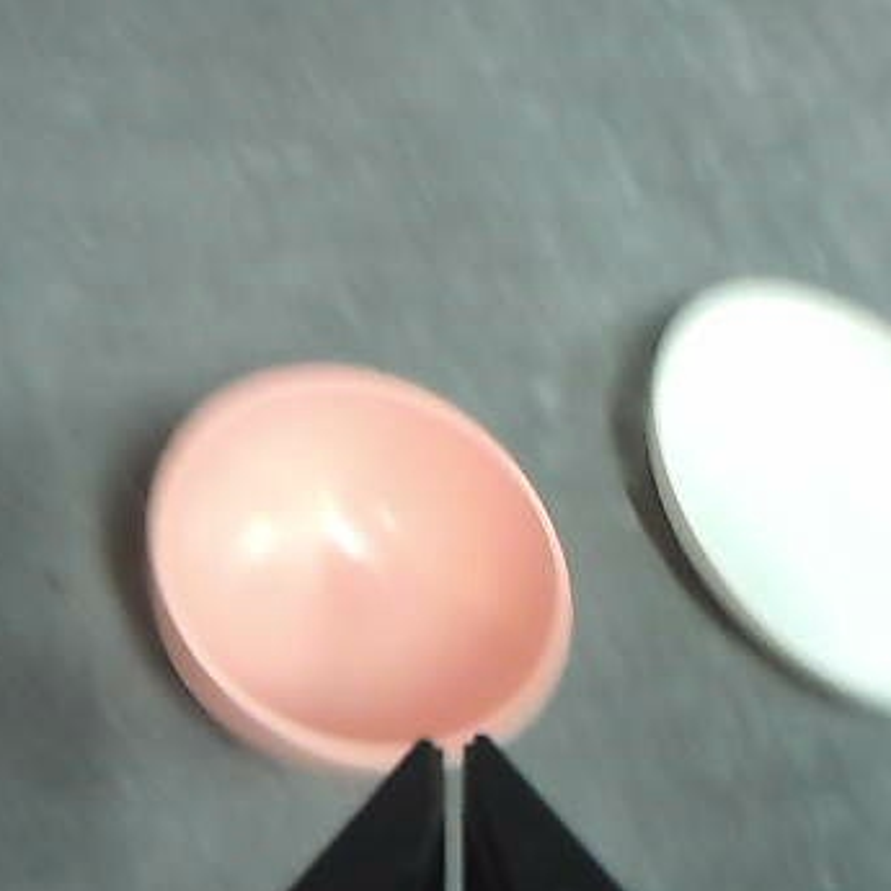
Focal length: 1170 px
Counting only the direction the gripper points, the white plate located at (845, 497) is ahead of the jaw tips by 36.1 cm.
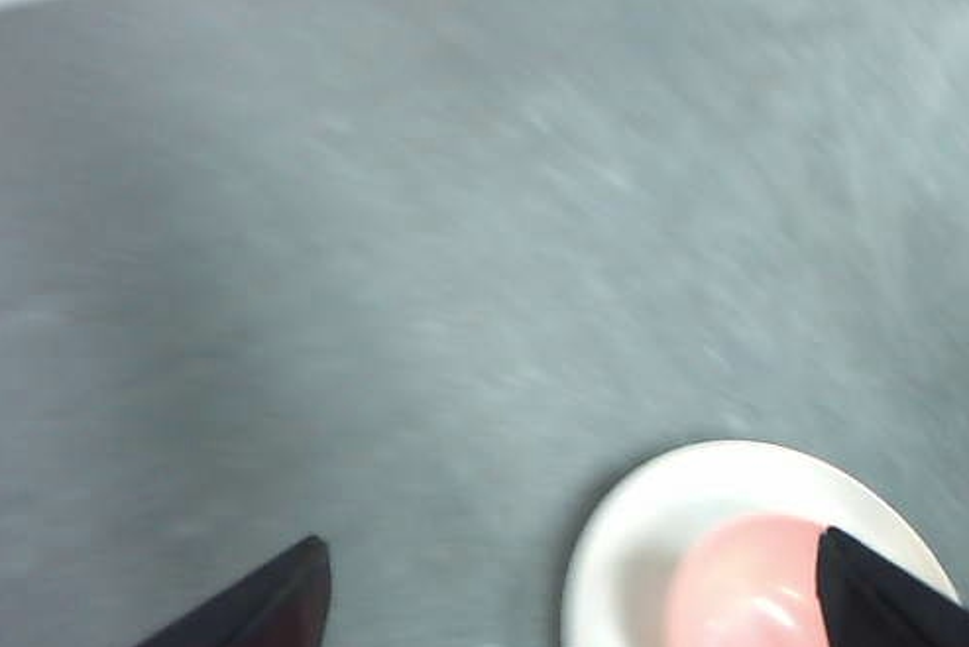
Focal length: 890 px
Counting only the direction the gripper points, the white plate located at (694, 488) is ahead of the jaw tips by 30.6 cm.
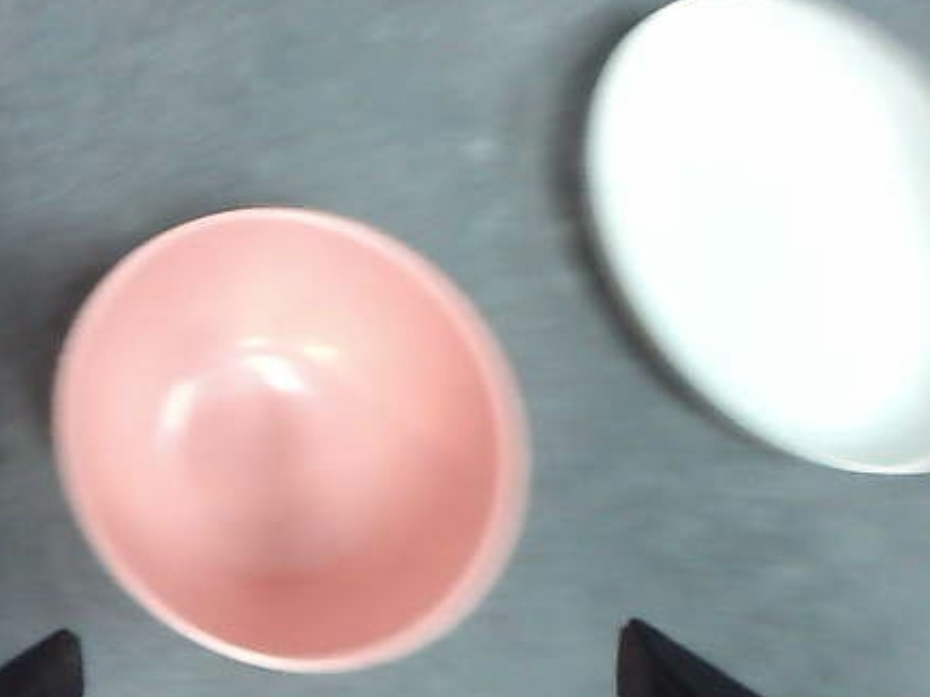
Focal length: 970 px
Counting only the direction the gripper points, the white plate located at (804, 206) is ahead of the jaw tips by 30.0 cm.
